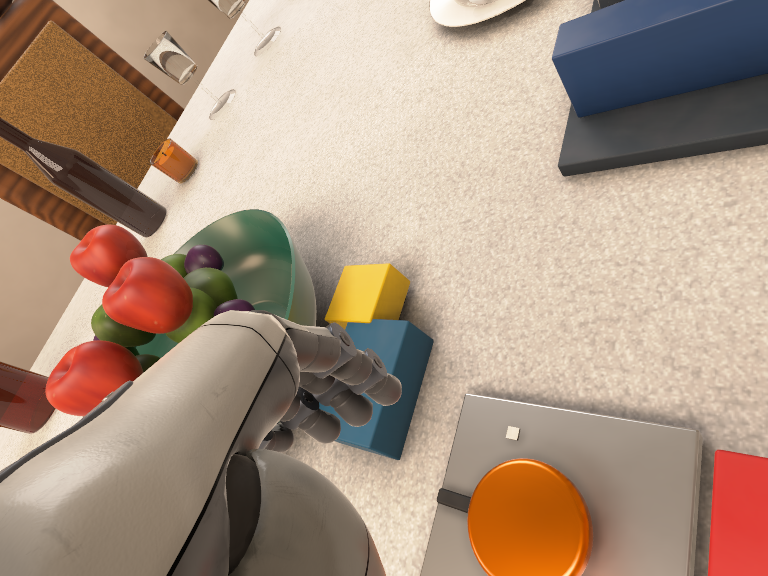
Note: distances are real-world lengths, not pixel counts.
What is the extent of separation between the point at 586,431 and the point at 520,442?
0.043 meters

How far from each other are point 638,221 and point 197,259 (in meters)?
0.422

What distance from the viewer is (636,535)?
259mm

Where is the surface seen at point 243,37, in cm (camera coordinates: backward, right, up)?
(-129.9, -38.0, 67.7)

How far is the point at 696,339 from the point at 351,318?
0.261 metres

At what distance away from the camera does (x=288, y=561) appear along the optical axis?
88mm

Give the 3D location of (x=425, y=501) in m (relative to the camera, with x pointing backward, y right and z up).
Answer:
(-0.355, 0.031, -0.158)

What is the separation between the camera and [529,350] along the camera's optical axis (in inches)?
14.29

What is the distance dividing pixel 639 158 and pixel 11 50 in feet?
5.117

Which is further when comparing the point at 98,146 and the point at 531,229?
the point at 98,146

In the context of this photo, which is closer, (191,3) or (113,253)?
(113,253)

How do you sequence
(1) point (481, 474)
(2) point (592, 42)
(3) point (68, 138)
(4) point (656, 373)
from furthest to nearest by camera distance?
(3) point (68, 138), (2) point (592, 42), (1) point (481, 474), (4) point (656, 373)

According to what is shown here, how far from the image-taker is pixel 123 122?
1451mm

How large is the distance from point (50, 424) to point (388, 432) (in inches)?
29.80

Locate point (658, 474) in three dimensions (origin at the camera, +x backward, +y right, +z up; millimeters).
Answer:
(-266, 152, -103)

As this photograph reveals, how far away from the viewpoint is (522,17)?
572mm

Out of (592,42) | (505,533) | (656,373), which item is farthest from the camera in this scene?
(592,42)

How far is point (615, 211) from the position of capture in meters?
0.375

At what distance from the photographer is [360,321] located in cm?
42.5

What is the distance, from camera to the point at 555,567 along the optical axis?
0.246 m

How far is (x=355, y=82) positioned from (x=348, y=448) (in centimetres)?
57.5

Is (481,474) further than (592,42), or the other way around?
(592,42)

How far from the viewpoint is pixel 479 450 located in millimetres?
334
